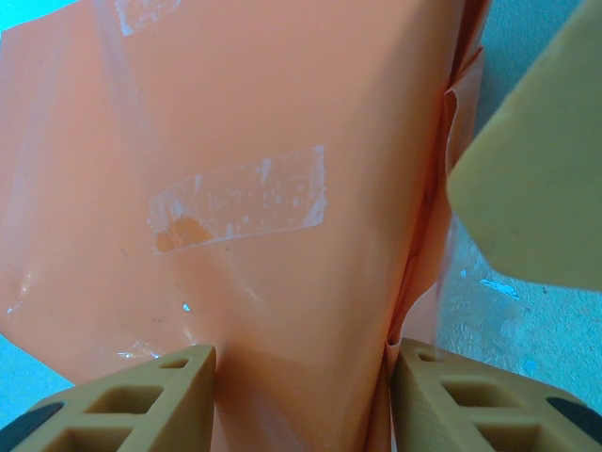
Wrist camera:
Operator: Can you see whether the point at (595, 315) or the point at (55, 415) is farther from the camera?
Robot: The more distant is the point at (595, 315).
Operator: I'd like the distance from the camera to the point at (18, 388). I need it in mm.
Robot: 270 mm from the camera.
Operator: From the viewpoint of this shot, is the point at (30, 400) under 600 mm away?
Robot: yes
Operator: Find the distance between the point at (77, 414) and the camera. I need it in mm.
Robot: Somewhere near 61 mm.
